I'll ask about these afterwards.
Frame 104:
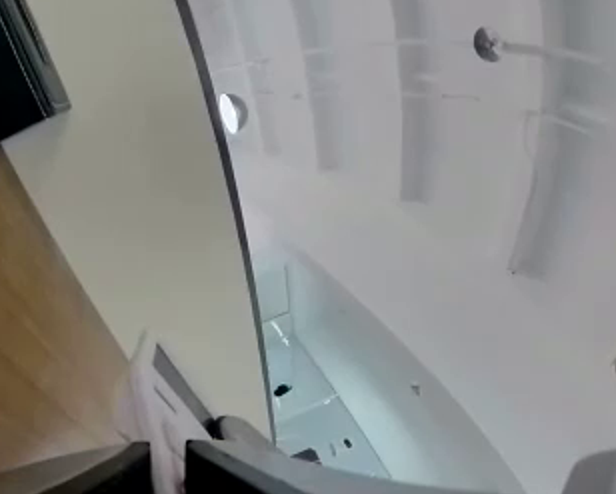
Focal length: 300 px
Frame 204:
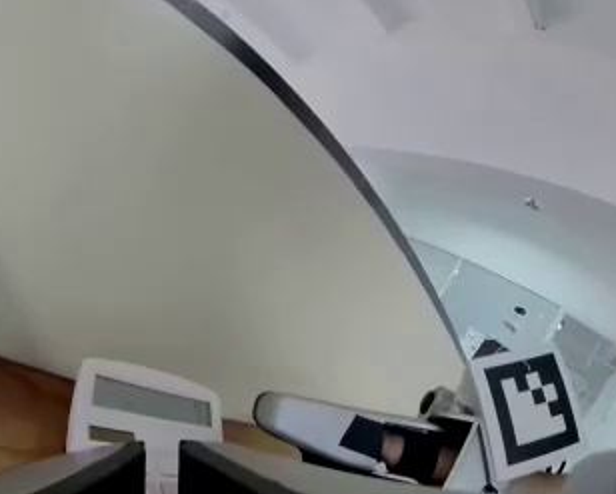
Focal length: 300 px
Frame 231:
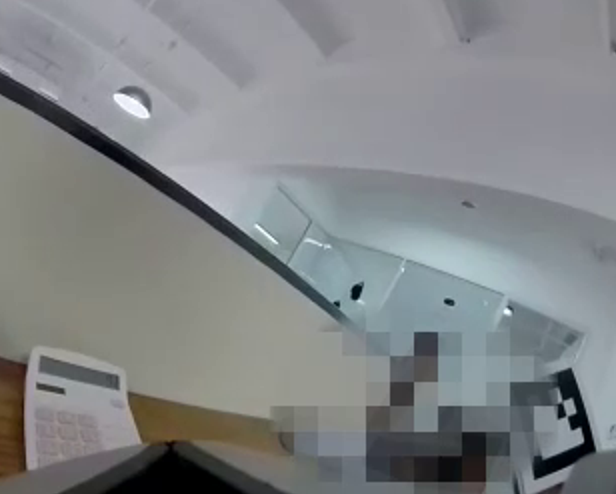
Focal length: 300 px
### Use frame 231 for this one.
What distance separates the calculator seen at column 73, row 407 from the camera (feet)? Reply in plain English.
In camera coordinates, the calculator seen at column 73, row 407 has a depth of 0.6 feet.

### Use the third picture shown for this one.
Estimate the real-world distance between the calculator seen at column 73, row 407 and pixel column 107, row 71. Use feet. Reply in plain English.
Between the calculator seen at column 73, row 407 and pixel column 107, row 71, the distance is 15.8 feet.

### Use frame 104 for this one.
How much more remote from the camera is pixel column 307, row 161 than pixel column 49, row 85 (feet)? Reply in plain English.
The distance from the camera to pixel column 307, row 161 minus the distance to pixel column 49, row 85 comes out to 14.3 feet.

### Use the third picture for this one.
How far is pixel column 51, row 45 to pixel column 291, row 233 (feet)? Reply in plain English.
Straight-line distance, pixel column 51, row 45 to pixel column 291, row 233: 13.8 feet.

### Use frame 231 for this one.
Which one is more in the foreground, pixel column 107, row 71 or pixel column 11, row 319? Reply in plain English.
Between pixel column 107, row 71 and pixel column 11, row 319, the lens is nearest to pixel column 11, row 319.

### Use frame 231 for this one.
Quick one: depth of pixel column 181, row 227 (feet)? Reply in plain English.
The depth of pixel column 181, row 227 is 1.1 feet.

